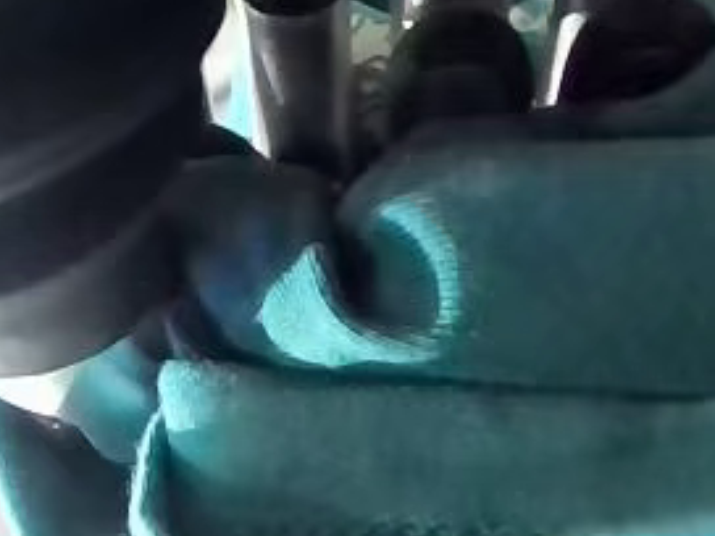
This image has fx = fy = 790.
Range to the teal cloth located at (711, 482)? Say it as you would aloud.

five centimetres

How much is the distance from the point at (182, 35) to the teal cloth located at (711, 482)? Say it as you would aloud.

six centimetres

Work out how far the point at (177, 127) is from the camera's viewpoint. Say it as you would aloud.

eight centimetres

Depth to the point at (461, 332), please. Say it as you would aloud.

seven centimetres

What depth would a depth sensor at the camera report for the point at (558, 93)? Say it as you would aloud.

twelve centimetres

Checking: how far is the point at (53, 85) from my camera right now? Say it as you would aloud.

seven centimetres

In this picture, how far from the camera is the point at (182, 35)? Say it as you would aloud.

seven centimetres

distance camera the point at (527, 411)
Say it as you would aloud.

seven centimetres

